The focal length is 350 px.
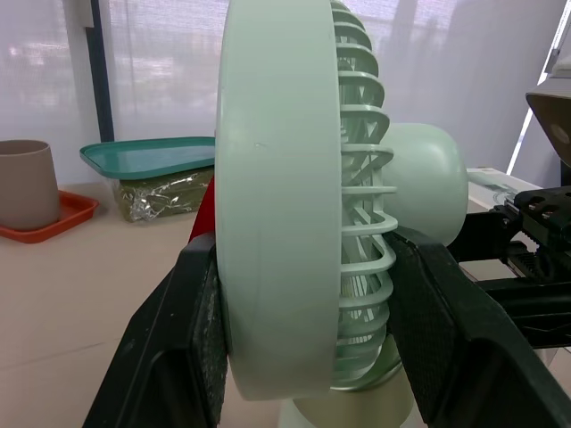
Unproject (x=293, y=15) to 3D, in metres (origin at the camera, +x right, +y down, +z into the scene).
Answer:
(0.001, -0.044, 0.076)

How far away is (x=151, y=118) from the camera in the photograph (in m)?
0.741

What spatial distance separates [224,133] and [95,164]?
18.67 inches

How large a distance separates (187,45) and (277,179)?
0.761 metres

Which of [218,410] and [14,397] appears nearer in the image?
[218,410]

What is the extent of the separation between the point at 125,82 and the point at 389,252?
753 mm

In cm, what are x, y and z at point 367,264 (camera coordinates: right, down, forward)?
(1.7, 1.0, 7.4)

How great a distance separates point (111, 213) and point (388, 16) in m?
0.782

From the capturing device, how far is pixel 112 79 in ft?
2.225

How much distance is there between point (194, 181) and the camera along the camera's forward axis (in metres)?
0.502

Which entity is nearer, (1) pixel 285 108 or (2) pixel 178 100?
(1) pixel 285 108

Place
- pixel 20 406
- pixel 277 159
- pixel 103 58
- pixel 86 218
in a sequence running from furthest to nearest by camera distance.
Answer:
pixel 103 58, pixel 86 218, pixel 20 406, pixel 277 159

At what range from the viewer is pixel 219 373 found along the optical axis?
0.229 ft

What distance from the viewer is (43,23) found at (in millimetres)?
584

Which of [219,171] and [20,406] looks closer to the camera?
[219,171]

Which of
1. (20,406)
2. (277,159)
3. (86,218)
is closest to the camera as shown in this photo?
(277,159)

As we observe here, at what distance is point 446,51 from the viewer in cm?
95.0

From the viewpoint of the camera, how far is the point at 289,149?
6.8 centimetres

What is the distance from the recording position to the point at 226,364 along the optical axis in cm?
7.7

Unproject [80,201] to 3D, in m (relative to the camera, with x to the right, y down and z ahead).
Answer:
(-0.294, -0.023, 0.497)

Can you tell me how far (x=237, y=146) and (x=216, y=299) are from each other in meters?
0.030

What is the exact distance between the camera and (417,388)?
69 mm
